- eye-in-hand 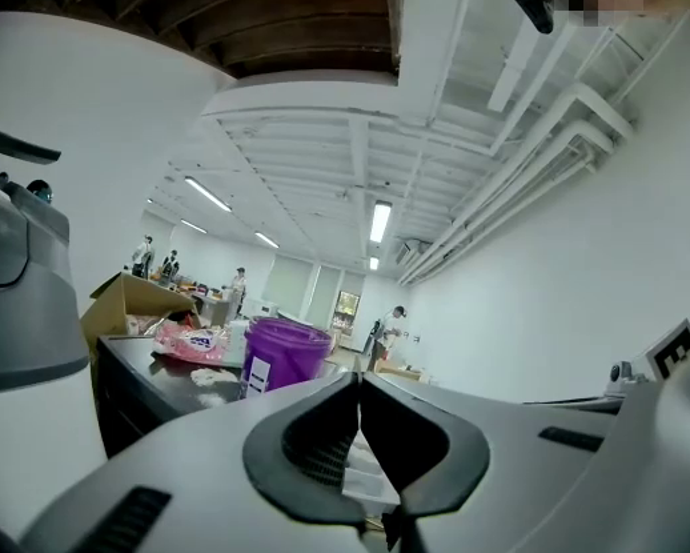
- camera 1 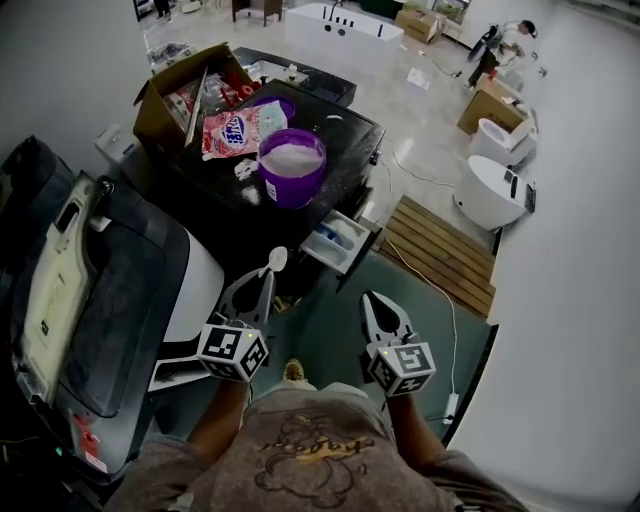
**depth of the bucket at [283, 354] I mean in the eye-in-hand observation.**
0.29 m

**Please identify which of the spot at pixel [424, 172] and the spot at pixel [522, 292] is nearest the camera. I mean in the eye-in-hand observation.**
the spot at pixel [522, 292]

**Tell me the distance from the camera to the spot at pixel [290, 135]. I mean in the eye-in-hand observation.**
1.86 m

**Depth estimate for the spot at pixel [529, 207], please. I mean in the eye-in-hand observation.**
1.39 m

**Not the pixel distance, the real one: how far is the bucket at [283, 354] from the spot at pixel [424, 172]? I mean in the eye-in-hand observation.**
2.22 m

